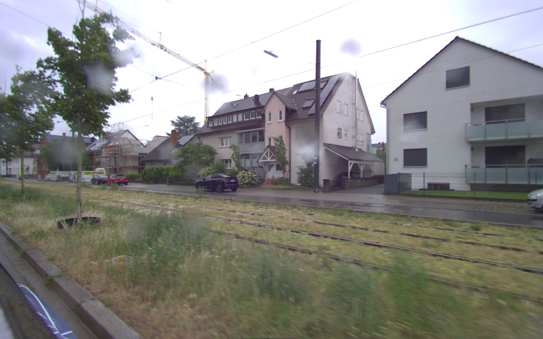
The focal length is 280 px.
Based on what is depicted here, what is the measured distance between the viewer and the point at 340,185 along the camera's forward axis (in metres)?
23.6

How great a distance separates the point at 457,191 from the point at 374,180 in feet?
29.4

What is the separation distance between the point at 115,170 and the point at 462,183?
60.2m

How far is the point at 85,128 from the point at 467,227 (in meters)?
10.5

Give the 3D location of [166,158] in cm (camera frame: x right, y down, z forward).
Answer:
(-1597, -151, 4478)

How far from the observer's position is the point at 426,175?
2166 centimetres

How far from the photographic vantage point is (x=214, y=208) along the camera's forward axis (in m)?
12.6

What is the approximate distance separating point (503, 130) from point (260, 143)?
2074 cm

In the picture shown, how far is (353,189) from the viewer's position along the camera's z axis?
24.8 metres

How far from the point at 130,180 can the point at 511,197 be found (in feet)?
145

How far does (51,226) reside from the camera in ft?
22.9

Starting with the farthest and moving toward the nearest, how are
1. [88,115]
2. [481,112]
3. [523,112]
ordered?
[481,112] > [523,112] > [88,115]

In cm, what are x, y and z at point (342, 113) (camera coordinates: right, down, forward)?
(803, -569, 3024)

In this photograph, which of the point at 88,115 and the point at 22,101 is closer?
the point at 88,115

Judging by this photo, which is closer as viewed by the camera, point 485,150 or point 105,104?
point 105,104

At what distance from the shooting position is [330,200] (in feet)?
54.5

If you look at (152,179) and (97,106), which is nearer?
(97,106)

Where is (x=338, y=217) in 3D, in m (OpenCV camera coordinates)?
(2.52, 1.68, 10.05)

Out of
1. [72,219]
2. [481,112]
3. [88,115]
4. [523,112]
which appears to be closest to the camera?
[88,115]

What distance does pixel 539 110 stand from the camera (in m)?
18.5

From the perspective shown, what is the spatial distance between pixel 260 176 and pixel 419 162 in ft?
51.7

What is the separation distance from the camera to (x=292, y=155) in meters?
29.4

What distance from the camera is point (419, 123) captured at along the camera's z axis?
2206cm
